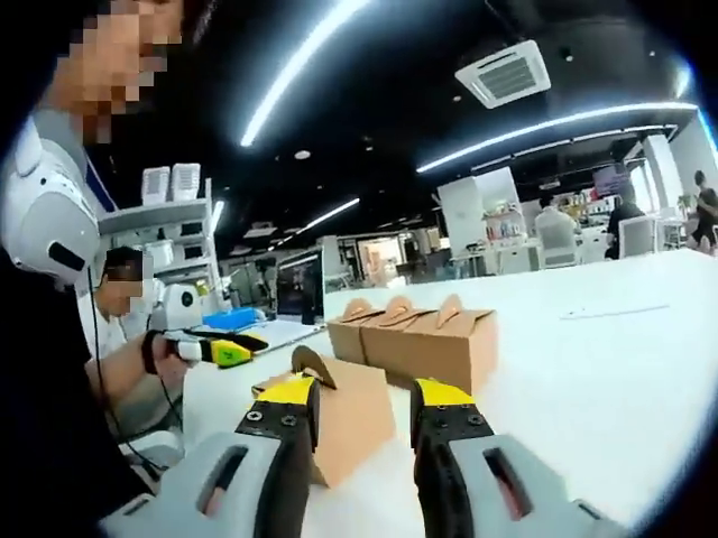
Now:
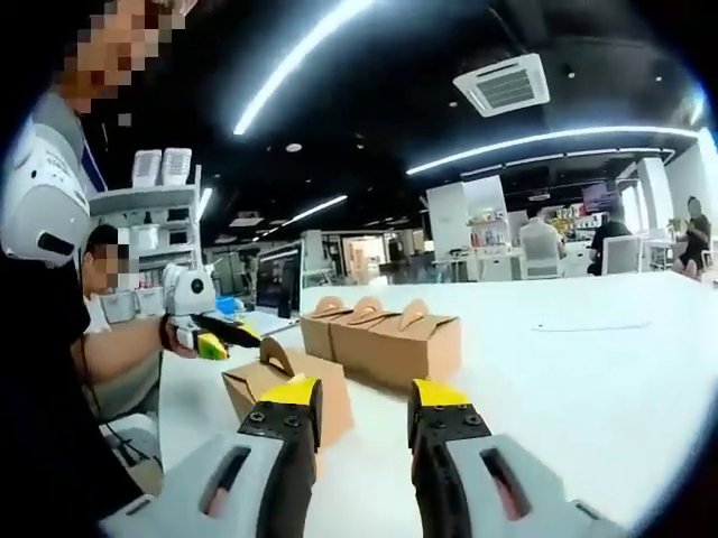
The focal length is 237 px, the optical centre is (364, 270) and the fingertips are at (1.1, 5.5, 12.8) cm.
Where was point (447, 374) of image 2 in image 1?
[487, 372]
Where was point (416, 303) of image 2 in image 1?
[452, 298]
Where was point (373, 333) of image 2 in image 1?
[408, 333]
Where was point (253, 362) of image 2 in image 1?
[284, 373]
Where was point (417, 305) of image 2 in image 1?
[453, 300]
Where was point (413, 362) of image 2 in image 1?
[454, 361]
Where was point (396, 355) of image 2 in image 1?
[435, 355]
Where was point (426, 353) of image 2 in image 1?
[468, 350]
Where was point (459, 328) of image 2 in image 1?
[496, 322]
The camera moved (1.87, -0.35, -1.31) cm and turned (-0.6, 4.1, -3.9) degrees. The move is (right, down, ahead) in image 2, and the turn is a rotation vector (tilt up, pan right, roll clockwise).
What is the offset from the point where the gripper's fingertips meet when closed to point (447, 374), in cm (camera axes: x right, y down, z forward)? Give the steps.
Same point in image 1: (487, 372)
Lens distortion: too large to triangulate
Depth ≈ 28.0 cm
Right of the camera ≈ 11.0 cm
Down from the camera ≈ 13.9 cm
Offset = (right, down, depth) − fingertips = (11.0, 13.9, 28.0) − (1.1, 5.5, 12.8) = (9.9, 8.4, 15.2) cm
If I closed now, would that point be between the fingertips? no
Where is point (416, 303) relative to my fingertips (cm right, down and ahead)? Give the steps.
Same point in image 1: (452, 298)
Lens distortion: too large to triangulate
Depth ≈ 31.2 cm
Right of the camera ≈ 7.0 cm
Down from the camera ≈ 4.4 cm
Offset = (right, down, depth) − fingertips = (7.0, 4.4, 31.2) − (1.1, 5.5, 12.8) = (5.9, -1.1, 18.4) cm
If I closed now, would that point be between the fingertips? no
